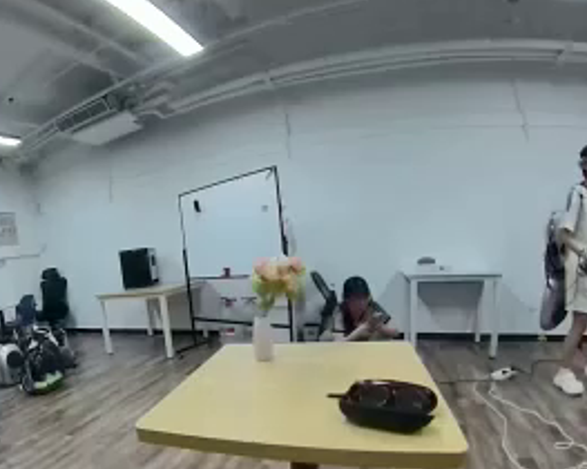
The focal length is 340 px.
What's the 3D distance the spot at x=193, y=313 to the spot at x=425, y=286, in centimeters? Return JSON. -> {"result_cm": 257.9}
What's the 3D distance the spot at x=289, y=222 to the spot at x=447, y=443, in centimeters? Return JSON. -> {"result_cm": 354.0}
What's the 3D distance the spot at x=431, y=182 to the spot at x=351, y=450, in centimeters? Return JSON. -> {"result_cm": 358.0}
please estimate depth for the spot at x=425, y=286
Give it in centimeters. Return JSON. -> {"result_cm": 366.9}
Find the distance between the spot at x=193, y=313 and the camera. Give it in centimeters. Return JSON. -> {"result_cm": 370.3}
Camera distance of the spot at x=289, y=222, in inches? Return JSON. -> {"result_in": 156.8}
